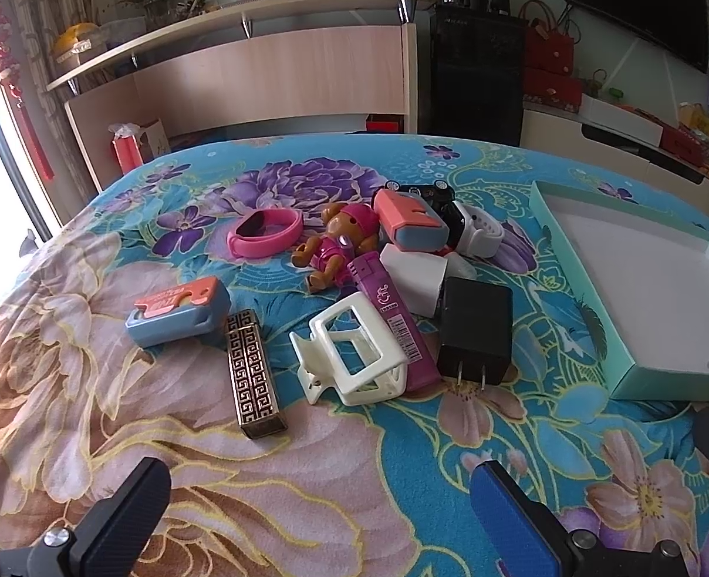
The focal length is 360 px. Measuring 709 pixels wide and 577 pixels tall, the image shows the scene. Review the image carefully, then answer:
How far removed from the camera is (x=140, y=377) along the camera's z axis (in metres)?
0.18

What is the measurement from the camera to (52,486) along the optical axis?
5.03 inches

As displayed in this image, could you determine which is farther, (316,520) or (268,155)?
(268,155)

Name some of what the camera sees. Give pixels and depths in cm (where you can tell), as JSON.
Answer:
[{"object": "purple lighter", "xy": [394, 317], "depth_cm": 18.8}, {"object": "worktop", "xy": [253, 529], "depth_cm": 12.3}, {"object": "patterned bronze case", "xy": [253, 373], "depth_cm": 17.4}, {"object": "black plug adapter", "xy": [474, 329], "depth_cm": 17.7}, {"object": "white clip", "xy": [350, 346]}, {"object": "pink band", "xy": [264, 232]}]

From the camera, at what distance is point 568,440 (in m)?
0.15

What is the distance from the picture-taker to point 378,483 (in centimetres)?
14.0

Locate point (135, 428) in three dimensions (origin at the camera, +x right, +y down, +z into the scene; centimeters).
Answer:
(-12.0, 7.3, 16.0)

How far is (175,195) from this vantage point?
381 mm

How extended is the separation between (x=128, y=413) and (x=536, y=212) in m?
0.36

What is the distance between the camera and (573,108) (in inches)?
47.96

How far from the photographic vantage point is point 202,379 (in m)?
0.19

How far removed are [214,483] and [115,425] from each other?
77 mm

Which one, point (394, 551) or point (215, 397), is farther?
point (215, 397)

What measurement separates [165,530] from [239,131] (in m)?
1.83

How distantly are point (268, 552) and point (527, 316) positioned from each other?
0.20 metres

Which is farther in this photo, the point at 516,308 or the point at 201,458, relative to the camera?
the point at 516,308

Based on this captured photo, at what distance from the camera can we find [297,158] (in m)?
0.43

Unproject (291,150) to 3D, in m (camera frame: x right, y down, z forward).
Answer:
(-0.079, -0.189, 0.457)
